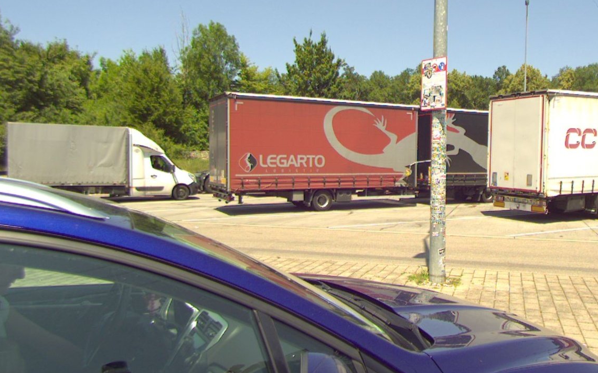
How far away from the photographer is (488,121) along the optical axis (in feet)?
55.5

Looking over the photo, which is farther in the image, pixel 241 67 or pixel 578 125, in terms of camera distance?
pixel 241 67

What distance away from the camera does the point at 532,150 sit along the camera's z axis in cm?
1523

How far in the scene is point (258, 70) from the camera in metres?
44.2

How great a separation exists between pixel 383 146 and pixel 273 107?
476 cm

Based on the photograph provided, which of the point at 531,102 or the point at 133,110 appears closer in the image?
the point at 531,102

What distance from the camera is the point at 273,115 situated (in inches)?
721

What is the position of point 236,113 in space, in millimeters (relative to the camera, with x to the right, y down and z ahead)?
(-2027, -2378, 17835)

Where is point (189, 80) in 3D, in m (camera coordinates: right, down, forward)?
(-8.70, -8.31, 43.46)

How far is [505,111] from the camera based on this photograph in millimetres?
16219

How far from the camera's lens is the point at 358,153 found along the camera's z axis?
19697 mm

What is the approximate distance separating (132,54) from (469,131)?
34.0 meters

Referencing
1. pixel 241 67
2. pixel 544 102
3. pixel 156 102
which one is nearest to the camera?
pixel 544 102

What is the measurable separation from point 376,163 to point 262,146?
4686 millimetres

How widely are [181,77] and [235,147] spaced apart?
3049 centimetres

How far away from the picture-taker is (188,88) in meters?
46.8

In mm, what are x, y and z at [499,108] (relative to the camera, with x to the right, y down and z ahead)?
(6689, -2520, 16522)

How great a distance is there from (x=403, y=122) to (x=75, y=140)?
44.3 ft

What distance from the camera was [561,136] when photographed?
49.9 ft

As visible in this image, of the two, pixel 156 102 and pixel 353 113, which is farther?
pixel 156 102

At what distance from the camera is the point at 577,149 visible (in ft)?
51.0

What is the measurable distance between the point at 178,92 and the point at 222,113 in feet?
95.5

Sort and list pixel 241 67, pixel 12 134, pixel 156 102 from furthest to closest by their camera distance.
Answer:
pixel 241 67 > pixel 156 102 > pixel 12 134
